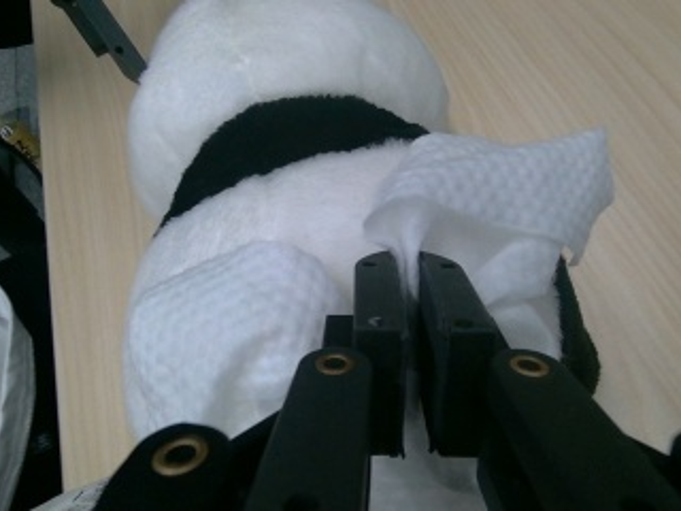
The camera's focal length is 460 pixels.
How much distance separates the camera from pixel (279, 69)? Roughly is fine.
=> Somewhere near 16 centimeters.
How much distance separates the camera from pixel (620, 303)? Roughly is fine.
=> Somewhere near 21 centimeters.
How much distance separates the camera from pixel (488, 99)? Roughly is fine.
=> Somewhere near 27 centimeters.
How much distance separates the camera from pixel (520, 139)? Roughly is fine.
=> Somewhere near 26 centimeters.
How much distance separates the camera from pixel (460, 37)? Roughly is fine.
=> Somewhere near 30 centimeters.
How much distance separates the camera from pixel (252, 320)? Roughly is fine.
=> Somewhere near 9 centimeters.
